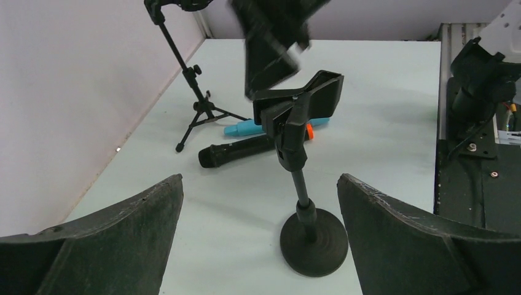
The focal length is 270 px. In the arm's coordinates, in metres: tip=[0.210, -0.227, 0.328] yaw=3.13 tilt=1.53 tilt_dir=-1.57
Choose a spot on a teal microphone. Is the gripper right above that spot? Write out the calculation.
Teal microphone: pixel (244, 129)
Going straight down, the gripper lands at: (314, 288)
Error right in the image ~ -0.113 m
Error up in the image ~ 0.317 m
Image right, in the arm's axes = (cos(yaw), sin(yaw)) = (cos(3.13), sin(3.13)) = (-1.000, 0.012)
Image up, in the arm's axes = (-sin(yaw), cos(yaw)) = (-0.012, -1.000)
Move = error right * image right + error up * image up = -0.113 * (-1.000, 0.012) + 0.317 * (-0.012, -1.000) = (0.109, -0.318) m
Goal = tip + move = (0.210, -0.227) + (0.109, -0.318) = (0.319, -0.545) m
Distance to move = sqrt(0.109**2 + (-0.318)**2) = 0.336 m
Lined up (within 0.02 m)? 0.336 >= 0.02, so no
